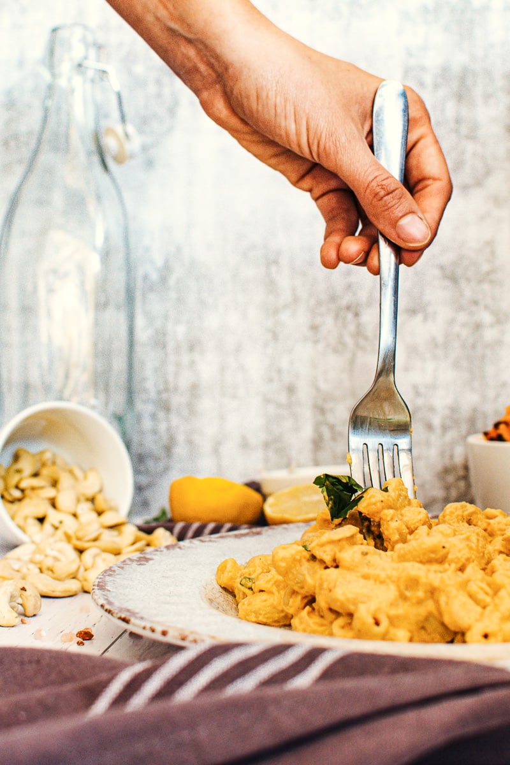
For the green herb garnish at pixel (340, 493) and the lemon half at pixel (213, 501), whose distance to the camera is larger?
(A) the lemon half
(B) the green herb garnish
(A)

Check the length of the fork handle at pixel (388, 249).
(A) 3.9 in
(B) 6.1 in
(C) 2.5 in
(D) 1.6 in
(B)

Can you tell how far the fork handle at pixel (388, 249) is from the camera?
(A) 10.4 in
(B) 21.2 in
(B)

